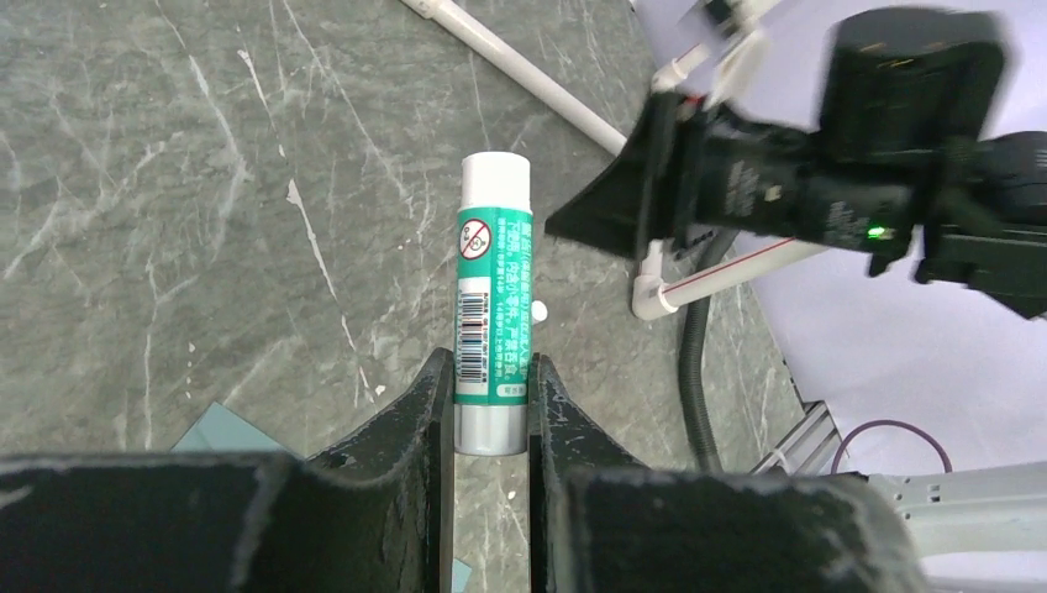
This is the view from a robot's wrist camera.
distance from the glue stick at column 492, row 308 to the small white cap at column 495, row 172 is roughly 1.3 inches
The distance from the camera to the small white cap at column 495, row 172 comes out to 5.1 inches.
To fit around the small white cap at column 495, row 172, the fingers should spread 0.6 inches.
